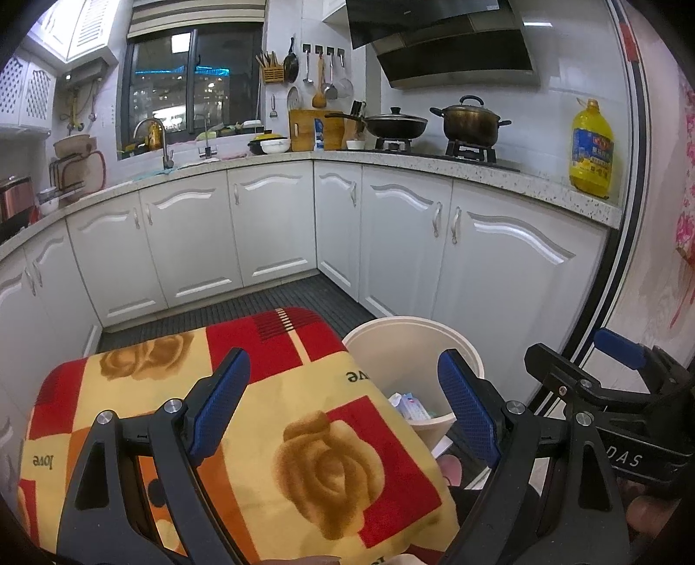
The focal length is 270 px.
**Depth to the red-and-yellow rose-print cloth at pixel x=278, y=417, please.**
Approximately 10.7 inches.

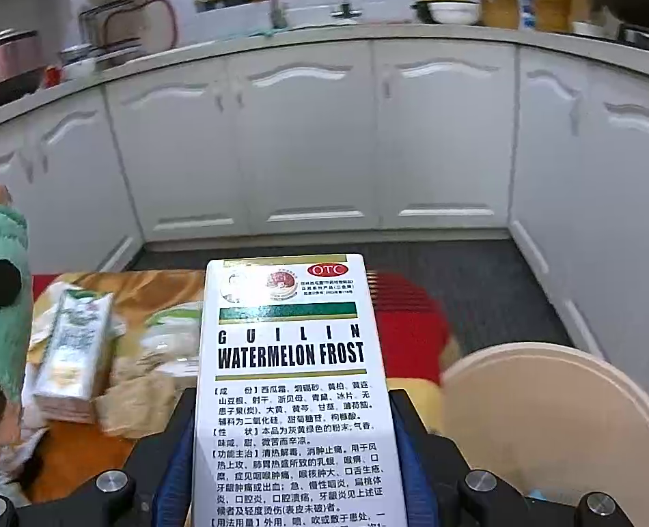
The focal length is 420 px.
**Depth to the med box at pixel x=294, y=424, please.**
Approximately 3.9 inches.

